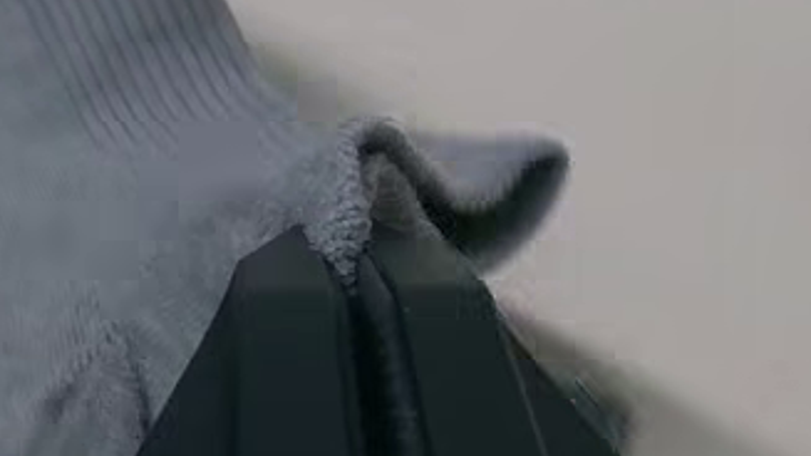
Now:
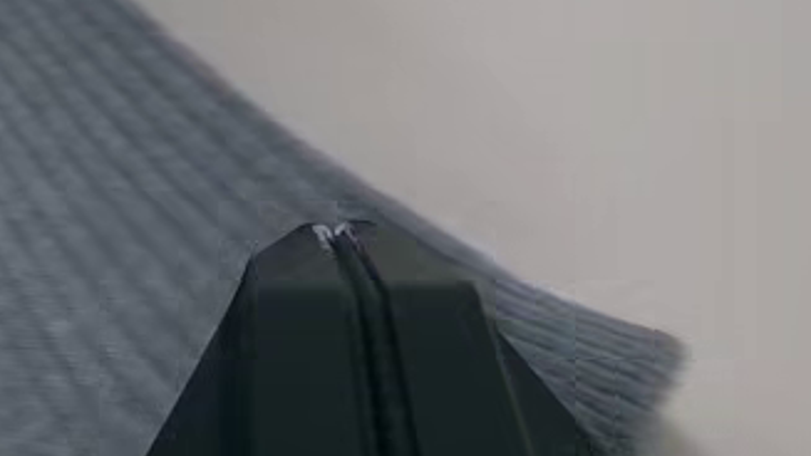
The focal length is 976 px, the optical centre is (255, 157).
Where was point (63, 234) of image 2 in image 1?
hidden
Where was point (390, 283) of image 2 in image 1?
on the gripper
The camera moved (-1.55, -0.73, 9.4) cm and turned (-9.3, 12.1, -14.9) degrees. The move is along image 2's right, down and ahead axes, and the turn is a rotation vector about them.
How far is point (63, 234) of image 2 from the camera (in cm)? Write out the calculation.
Same point in image 1: hidden, so can't triangulate
Depth by eye ≈ 10.3 cm
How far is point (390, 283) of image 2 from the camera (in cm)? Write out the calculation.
Same point in image 1: it moves with the camera, so can't triangulate
Depth by eye ≈ 7.4 cm
